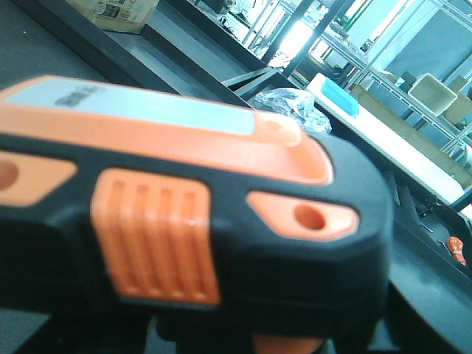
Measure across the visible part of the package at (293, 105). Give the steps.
True span ≈ 28.8 cm
Edges: (266, 91), (330, 124)
Span in the image = √((330 − 266)² + (124 − 91)²) = 72 px
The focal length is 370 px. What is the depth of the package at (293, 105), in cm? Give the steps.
Depth = focal length × true span ÷ span in the image = 370 × 28.8 ÷ 72 = 148.0 cm
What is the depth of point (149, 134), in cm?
6.9
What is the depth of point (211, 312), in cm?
6.5
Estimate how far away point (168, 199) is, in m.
0.058
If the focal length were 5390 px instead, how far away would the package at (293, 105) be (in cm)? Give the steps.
Depth = focal length × true span ÷ span in the image = 5390 × 28.8 ÷ 72 = 2156.0 cm
